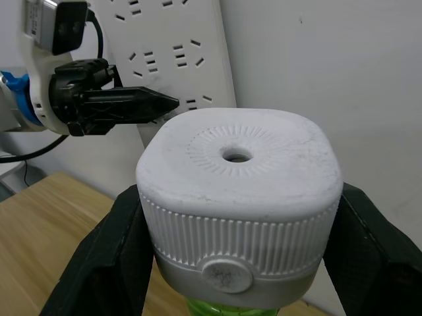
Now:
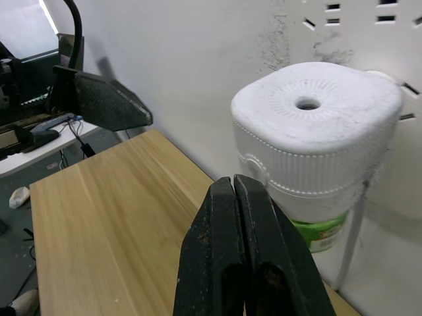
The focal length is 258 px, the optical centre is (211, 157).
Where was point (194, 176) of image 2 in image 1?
[103, 204]
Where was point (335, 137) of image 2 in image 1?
moved
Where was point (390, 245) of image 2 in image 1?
hidden
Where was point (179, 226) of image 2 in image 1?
hidden
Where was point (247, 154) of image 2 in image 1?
moved
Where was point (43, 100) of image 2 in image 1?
out of view
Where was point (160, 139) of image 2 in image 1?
[65, 179]
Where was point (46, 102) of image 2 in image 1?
out of view
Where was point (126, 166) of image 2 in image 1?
[31, 210]
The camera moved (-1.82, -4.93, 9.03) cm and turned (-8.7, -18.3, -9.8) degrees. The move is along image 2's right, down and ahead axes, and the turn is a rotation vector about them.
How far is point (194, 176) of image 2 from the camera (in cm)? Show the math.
In image 1: (103, 204)
Lens distortion: small
With the camera's turn undone = (103, 204) rotated by (8.7, 18.3, 9.8) degrees = (189, 152)
Disparity in y = 152 - 176 = -24 px
Pixels from centre = 152 - 157 = -5 px
Depth = (focal length · move down - pixels from centre · move ahead) / disparity = (258 · (-4.93) - (-5) · 9.03) / (-24) = (-1271.94 - (-45.15)) / (-24) = -1226.79 / (-24) = 51.1 cm
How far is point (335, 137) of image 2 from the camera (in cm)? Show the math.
In image 1: it moved, so can't triangulate
Depth ≈ 8.6 cm
